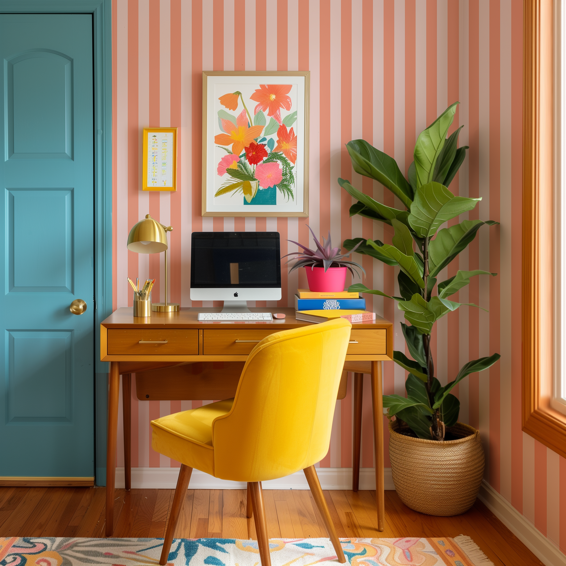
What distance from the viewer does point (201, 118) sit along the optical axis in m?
2.24

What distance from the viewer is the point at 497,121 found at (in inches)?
78.0

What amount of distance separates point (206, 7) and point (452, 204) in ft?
5.01

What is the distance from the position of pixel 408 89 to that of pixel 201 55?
1025 millimetres

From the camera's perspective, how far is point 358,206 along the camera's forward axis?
2.14 meters

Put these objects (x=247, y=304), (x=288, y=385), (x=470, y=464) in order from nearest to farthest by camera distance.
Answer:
(x=288, y=385) < (x=470, y=464) < (x=247, y=304)

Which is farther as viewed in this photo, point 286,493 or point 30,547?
point 286,493

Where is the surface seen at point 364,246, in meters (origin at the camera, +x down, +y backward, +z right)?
(-0.17, -2.16, 0.38)

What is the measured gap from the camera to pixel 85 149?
7.27ft

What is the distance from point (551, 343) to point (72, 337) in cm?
208

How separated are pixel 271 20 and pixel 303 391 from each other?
5.97ft

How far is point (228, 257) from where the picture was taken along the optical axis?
2.10 meters

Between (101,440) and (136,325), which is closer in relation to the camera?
(136,325)

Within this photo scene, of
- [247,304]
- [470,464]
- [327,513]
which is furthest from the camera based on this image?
[247,304]

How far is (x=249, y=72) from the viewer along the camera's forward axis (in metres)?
2.21

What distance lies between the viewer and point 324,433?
1494mm

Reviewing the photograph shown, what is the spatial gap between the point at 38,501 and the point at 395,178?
2195 millimetres

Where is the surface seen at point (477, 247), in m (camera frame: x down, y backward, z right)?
(-0.17, -2.15, 0.91)

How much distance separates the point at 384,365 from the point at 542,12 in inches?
62.4

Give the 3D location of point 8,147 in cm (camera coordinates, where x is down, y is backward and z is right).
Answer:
(-65, -221, -132)

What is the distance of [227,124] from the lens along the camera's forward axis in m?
2.23

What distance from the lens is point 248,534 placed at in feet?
6.02

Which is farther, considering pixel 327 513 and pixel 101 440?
pixel 101 440
